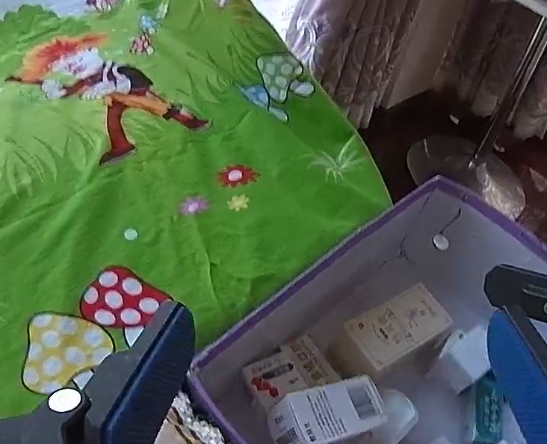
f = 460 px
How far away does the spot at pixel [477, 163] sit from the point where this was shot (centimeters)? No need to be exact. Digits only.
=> 136
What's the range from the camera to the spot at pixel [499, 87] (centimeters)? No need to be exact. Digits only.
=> 147
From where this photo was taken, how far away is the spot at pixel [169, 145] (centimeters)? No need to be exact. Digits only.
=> 41
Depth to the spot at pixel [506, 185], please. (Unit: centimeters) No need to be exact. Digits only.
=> 140
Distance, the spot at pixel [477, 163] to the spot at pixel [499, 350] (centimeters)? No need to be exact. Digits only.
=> 141
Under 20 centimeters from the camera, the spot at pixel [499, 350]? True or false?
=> True
